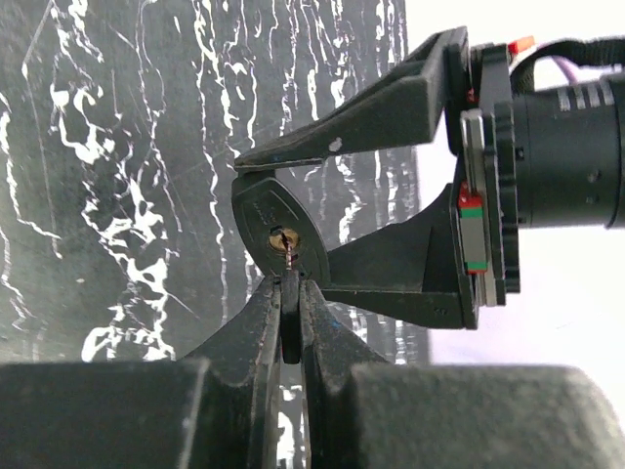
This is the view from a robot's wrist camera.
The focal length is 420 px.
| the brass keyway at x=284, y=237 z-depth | 0.171 m. |
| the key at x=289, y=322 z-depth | 0.115 m. |
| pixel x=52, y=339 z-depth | 0.208 m. |
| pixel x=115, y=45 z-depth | 0.248 m. |
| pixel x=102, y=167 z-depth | 0.237 m. |
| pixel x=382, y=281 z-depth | 0.183 m. |
